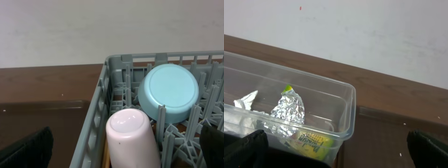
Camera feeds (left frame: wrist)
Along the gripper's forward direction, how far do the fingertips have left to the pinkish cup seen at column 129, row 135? about 2.4 inches
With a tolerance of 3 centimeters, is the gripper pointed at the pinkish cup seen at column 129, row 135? no
